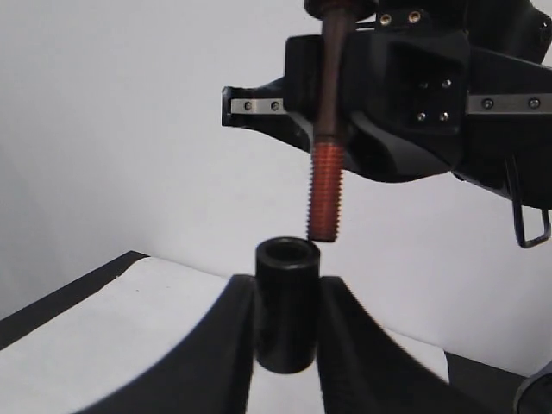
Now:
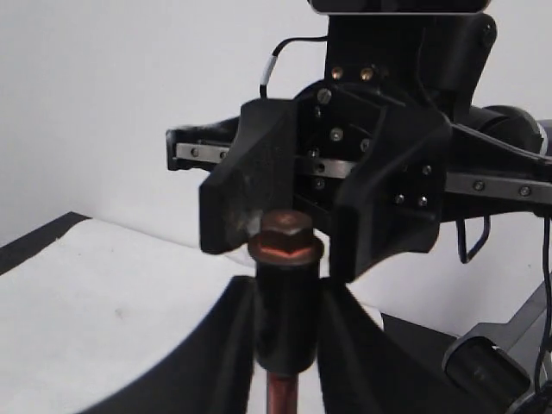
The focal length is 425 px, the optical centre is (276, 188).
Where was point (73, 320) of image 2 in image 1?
[129, 355]
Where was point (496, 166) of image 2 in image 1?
moved
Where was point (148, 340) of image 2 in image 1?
hidden
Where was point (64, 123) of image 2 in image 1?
[124, 166]
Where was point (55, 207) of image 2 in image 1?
[116, 246]
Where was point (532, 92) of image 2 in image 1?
out of view
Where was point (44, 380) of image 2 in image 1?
hidden
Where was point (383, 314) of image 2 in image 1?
[448, 353]
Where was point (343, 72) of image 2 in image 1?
moved
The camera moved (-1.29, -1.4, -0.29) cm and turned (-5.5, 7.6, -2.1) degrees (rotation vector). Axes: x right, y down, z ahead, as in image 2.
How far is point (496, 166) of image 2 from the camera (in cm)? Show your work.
In image 1: it moved, so can't triangulate
Depth ≈ 16.4 cm
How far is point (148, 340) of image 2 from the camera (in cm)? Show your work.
In image 1: hidden, so can't triangulate
Depth ≈ 56.9 cm
